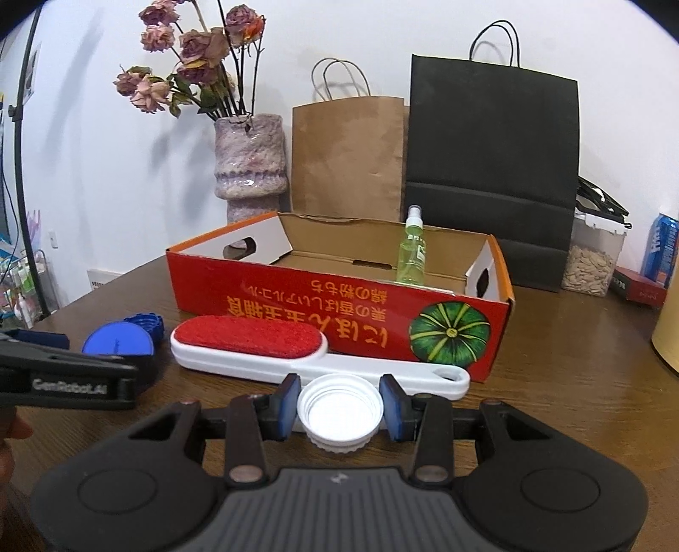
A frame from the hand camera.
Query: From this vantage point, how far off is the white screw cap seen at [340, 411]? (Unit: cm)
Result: 12.5 cm.
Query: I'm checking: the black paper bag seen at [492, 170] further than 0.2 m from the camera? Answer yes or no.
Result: Yes.
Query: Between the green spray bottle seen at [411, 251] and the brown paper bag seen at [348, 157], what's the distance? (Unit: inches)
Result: 8.4 in.
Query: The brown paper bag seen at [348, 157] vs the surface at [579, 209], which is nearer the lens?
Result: The surface at [579, 209].
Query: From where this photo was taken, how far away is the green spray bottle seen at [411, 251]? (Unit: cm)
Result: 36.3 cm.
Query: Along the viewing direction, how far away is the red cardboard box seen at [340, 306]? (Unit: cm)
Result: 24.1 cm.
